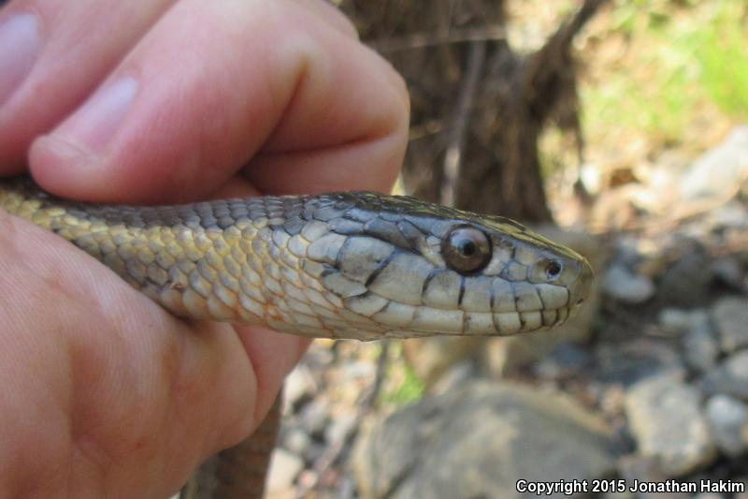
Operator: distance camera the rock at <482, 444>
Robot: Depth: 75.1 cm.
